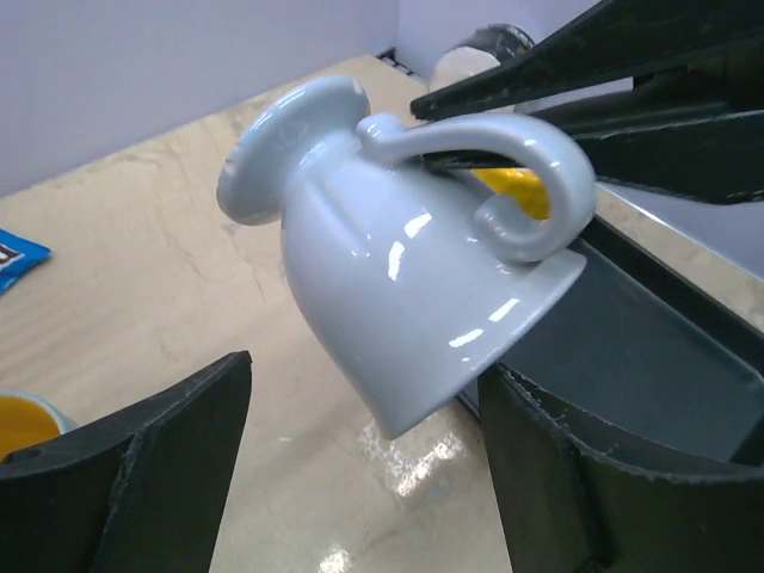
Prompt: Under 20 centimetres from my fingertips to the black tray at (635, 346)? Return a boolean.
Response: false

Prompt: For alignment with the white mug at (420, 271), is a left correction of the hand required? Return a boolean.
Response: false

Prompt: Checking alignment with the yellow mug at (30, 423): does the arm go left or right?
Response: left

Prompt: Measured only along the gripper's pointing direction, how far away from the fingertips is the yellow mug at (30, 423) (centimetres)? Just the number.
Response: 2.1

